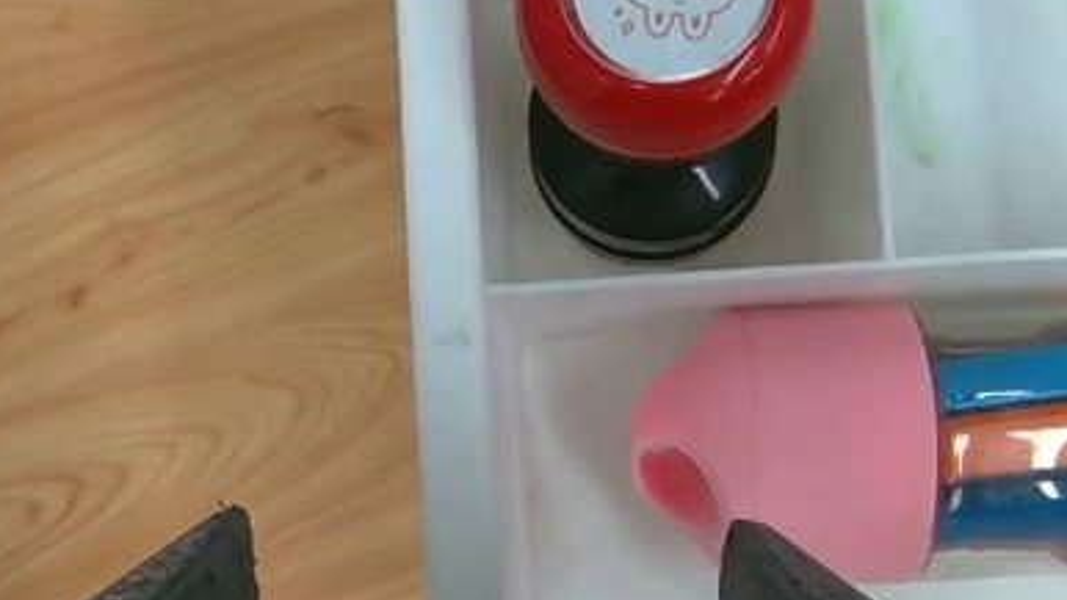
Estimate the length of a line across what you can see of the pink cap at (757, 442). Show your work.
Real span ≈ 4.1 cm
Opposite edges: (634, 442), (935, 442)
Span in the image = 935 - 634 = 301 px
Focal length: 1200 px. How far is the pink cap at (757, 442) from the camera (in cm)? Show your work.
Distance from the camera = focal length · real span / span in the image = 1200 · 4.1 / 301 = 16.3 cm
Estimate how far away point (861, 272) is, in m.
0.16
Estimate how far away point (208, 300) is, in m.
0.42
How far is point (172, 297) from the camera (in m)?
0.42
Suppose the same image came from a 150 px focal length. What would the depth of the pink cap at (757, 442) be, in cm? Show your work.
Distance from the camera = focal length · real span / span in the image = 150 · 4.1 / 301 = 2.0 cm
